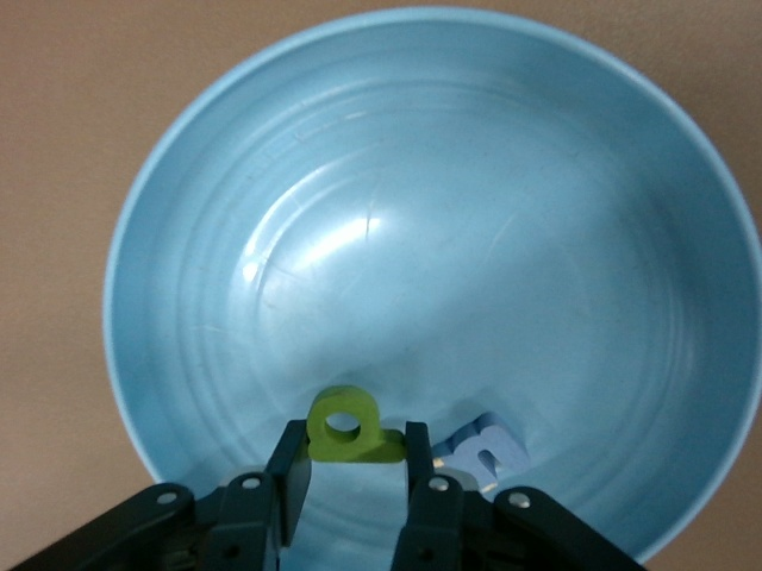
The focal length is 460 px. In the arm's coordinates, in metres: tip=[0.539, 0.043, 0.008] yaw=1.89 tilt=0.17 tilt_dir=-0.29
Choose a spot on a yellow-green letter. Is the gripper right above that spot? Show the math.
Yellow-green letter: pixel (347, 428)
Going straight down, the gripper lands at: (360, 449)
Offset right in the picture ≈ -0.004 m
Offset up in the picture ≈ 0.010 m
Picture right, in the arm's axes = (cos(yaw), sin(yaw)) = (cos(1.89), sin(1.89)) = (-0.314, 0.949)
Picture up, in the arm's axes = (-sin(yaw), cos(yaw)) = (-0.949, -0.314)
Move = offset right × picture right + offset up × picture up = -0.004 × (-0.314, 0.949) + 0.010 × (-0.949, -0.314) = (-0.008, -0.007) m
Target = tip + move = (0.539, 0.043) + (-0.008, -0.007) = (0.531, 0.036) m
Distance to move = √((-0.008)² + (-0.007)²) = 0.011 m
Lined up (within 0.02 m)? 0.011 < 0.02, so yes
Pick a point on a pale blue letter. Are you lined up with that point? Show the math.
Pale blue letter: pixel (486, 451)
Going straight down, the gripper lands at: (360, 449)
Offset right in the picture ≈ 0.046 m
Offset up in the picture ≈ 0.003 m
Picture right, in the arm's axes = (cos(yaw), sin(yaw)) = (cos(1.89), sin(1.89)) = (-0.314, 0.949)
Picture up, in the arm's axes = (-sin(yaw), cos(yaw)) = (-0.949, -0.314)
Move = offset right × picture right + offset up × picture up = 0.046 × (-0.314, 0.949) + 0.003 × (-0.949, -0.314) = (-0.017, 0.043) m
Target = tip + move = (0.539, 0.043) + (-0.017, 0.043) = (0.522, 0.086) m
Distance to move = √((-0.017)² + 0.043²) = 0.046 m
Lined up (within 0.02 m)? 0.046 ≥ 0.02, so no
